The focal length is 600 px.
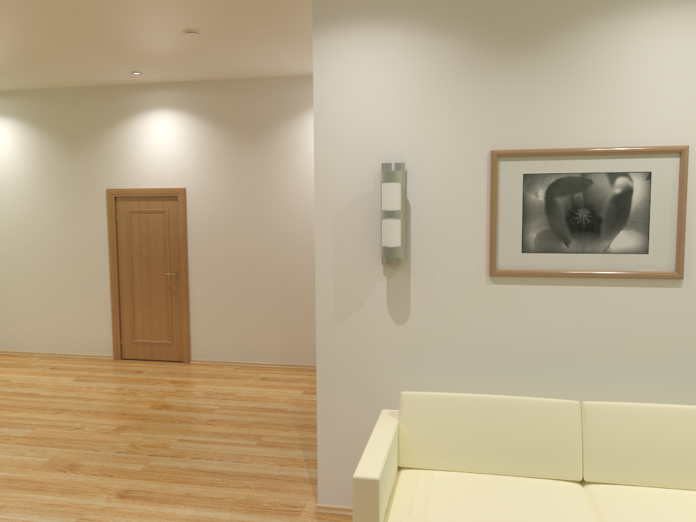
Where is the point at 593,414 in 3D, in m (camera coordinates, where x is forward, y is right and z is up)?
(3.02, 1.23, -0.77)

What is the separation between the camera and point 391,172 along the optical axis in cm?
331

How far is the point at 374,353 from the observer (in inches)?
140

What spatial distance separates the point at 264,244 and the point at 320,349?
3547 millimetres

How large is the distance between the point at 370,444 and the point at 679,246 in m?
1.91

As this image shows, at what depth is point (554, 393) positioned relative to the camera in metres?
3.37

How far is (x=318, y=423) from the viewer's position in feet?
12.0

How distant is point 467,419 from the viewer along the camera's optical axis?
3111 mm

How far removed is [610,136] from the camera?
3.20 m

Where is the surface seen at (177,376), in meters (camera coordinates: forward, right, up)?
(6.74, -1.91, -1.30)

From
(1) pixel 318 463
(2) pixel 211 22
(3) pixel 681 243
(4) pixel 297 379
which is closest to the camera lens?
(3) pixel 681 243

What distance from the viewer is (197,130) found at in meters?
7.04

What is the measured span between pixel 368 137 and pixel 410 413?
5.09 feet

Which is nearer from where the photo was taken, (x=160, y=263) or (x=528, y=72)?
(x=528, y=72)

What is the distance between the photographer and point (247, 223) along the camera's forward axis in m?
7.02

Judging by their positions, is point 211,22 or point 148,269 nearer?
point 211,22

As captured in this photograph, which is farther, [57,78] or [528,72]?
[57,78]

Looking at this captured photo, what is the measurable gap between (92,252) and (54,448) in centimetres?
327

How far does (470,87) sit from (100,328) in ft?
19.4

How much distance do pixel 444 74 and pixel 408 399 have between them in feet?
5.87

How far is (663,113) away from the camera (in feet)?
10.3

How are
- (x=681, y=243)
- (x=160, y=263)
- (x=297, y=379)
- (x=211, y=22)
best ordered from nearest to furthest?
(x=681, y=243)
(x=211, y=22)
(x=297, y=379)
(x=160, y=263)

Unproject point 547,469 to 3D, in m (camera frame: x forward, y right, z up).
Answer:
(3.00, 0.99, -1.04)
